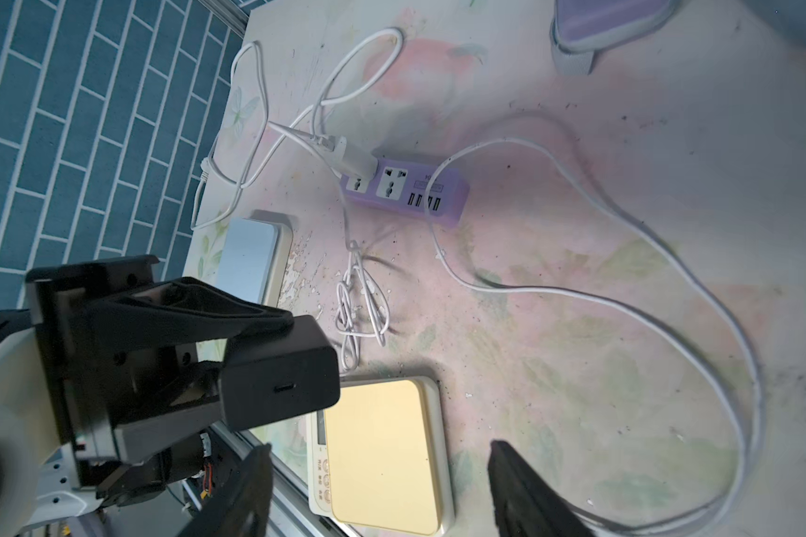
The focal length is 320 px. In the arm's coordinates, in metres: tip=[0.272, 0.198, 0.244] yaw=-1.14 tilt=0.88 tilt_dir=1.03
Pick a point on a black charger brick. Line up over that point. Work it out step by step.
Black charger brick: at (282, 381)
Where the gripper would land: (520, 389)
Error right in the image ≈ -0.047 m
Error up in the image ≈ 0.018 m
Image right, in the arm's axes = (cos(yaw), sin(yaw)) = (cos(-1.14), sin(-1.14)) = (0.418, -0.909)
Image up, in the arm's axes = (-sin(yaw), cos(yaw)) = (0.909, 0.418)
Move = error right · image right + error up · image up = -0.047 · (0.418, -0.909) + 0.018 · (0.909, 0.418) = (-0.003, 0.050) m
New position = tip + move = (0.272, 0.198) + (-0.003, 0.050) = (0.269, 0.248) m
Length of the move = √((-0.003)² + 0.050²) = 0.050 m
Lined up already (within 0.02 m)? 0.050 ≥ 0.02, so no
